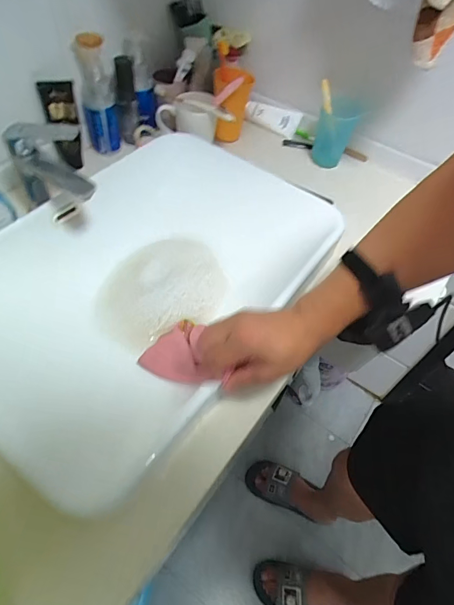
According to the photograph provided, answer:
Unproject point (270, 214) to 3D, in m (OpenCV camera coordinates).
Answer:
(0.080, -0.161, 0.715)

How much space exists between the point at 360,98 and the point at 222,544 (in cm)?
113.2

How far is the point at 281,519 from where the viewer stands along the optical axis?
1106 mm

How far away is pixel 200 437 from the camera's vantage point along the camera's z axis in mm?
486

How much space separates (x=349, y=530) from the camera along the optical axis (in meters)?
1.08

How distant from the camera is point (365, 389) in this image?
1.37 m

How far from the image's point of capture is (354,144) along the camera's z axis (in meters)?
0.84

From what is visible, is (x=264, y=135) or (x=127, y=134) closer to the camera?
(x=127, y=134)

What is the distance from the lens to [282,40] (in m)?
0.80

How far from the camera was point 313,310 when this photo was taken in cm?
42.3

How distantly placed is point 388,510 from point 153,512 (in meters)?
0.44

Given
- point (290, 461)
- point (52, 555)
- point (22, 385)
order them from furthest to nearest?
1. point (290, 461)
2. point (22, 385)
3. point (52, 555)

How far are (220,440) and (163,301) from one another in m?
0.25

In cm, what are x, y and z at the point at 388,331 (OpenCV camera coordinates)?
(17.0, 3.1, 40.9)

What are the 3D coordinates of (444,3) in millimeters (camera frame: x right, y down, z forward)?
(291, -400, 520)

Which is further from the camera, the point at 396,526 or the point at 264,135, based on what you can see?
the point at 264,135

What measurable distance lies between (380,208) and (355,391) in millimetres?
739

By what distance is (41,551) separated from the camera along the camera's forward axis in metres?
0.40

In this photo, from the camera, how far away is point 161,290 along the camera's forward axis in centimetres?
65.7

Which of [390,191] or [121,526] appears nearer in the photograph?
[121,526]

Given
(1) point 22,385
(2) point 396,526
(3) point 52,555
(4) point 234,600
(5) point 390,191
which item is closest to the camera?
(3) point 52,555

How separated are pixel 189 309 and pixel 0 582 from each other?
0.41 meters

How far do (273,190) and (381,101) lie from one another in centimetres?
28.1
